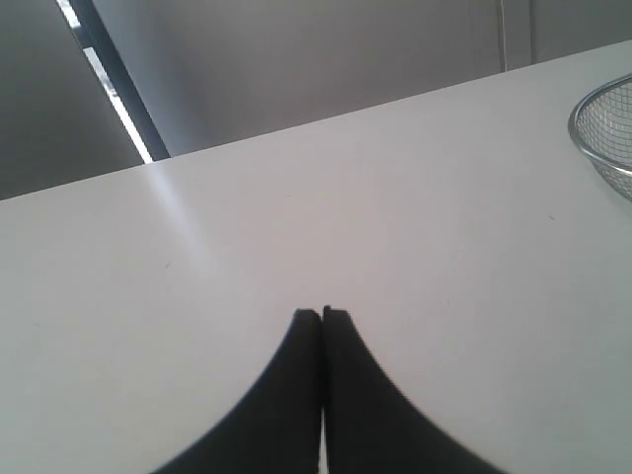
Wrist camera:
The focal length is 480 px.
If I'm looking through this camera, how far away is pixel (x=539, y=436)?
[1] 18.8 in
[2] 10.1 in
[2]
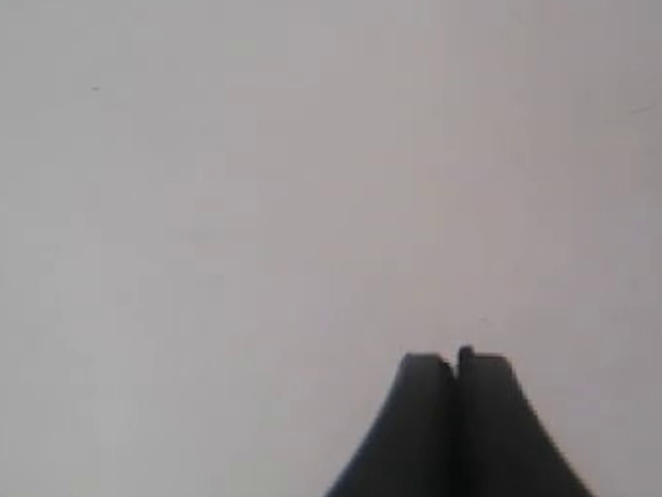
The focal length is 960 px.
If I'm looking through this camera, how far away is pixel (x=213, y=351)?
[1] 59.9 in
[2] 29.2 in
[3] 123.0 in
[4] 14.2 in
[4]
